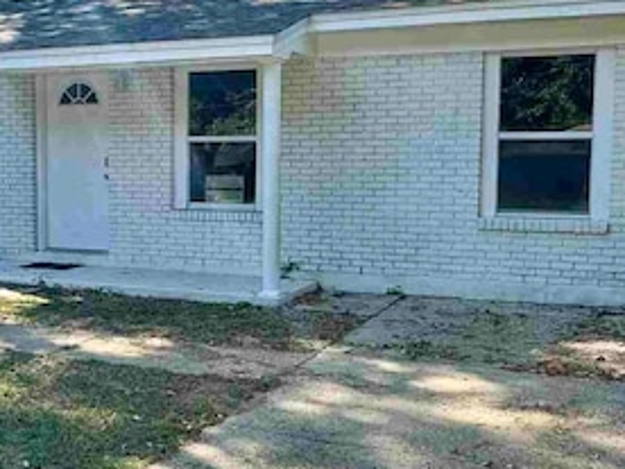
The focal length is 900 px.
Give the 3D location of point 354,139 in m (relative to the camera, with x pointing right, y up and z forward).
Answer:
(0.40, 0.94, 9.07)

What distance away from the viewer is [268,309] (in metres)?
8.13

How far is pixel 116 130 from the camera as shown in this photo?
10013 millimetres

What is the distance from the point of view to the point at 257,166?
31.3ft

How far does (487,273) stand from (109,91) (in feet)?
15.1

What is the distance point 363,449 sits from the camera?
4.56 meters

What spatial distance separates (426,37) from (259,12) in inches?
72.8

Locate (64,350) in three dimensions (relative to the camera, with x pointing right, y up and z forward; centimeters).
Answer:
(-184, -86, 652)

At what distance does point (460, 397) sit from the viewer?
5.51 metres

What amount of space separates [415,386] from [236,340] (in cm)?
169

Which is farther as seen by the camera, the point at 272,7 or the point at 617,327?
the point at 272,7

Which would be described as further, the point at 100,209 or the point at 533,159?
the point at 100,209

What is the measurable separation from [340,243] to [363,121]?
4.10 feet

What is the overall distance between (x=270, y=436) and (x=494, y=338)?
9.53 feet

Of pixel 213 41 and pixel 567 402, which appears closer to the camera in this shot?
pixel 567 402

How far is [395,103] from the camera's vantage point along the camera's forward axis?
8882 mm

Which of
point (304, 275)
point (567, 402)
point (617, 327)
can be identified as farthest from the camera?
point (304, 275)

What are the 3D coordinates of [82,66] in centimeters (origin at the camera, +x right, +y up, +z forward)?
(-231, 168, 887)

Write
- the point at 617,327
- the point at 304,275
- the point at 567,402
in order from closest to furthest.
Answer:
1. the point at 567,402
2. the point at 617,327
3. the point at 304,275

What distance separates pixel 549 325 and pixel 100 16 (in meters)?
6.57

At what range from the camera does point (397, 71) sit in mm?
8858

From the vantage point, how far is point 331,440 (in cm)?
469

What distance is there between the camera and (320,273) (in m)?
9.34
